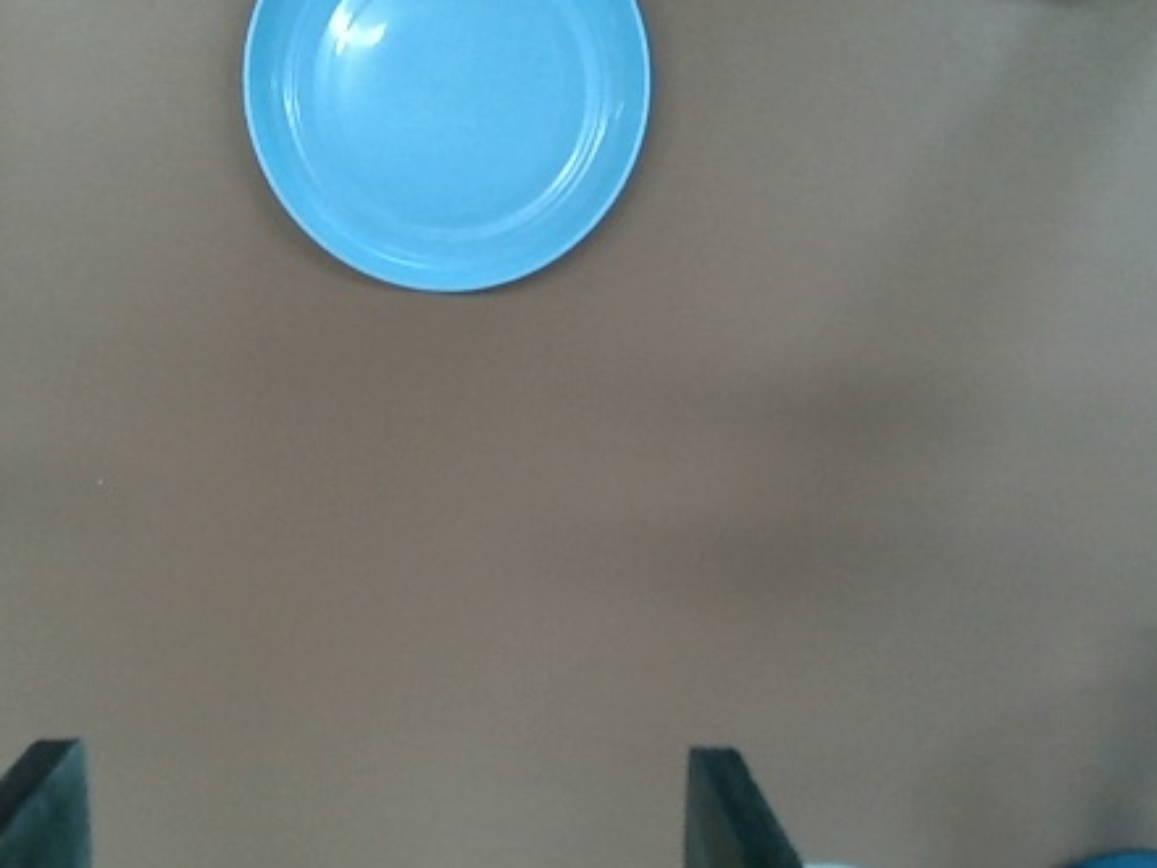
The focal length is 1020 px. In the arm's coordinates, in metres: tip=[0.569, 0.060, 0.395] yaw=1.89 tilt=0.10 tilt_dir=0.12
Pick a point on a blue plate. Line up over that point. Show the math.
Blue plate: at (448, 67)
Spot straight below the gripper: (452, 353)
Offset right in the image ≈ 0.001 m
Offset up in the image ≈ 0.148 m
Image right, in the arm's axes = (cos(yaw), sin(yaw)) = (cos(1.89), sin(1.89)) = (-0.314, 0.949)
Image up, in the arm's axes = (-sin(yaw), cos(yaw)) = (-0.949, -0.314)
Move = offset right × image right + offset up × image up = 0.001 × (-0.314, 0.949) + 0.148 × (-0.949, -0.314) = (-0.141, -0.046) m
New position = tip + move = (0.569, 0.060) + (-0.141, -0.046) = (0.428, 0.014) m
Distance to move = √((-0.141)² + (-0.046)²) = 0.148 m
Lined up before moving (within 0.02 m)? 0.148 ≥ 0.02, so no
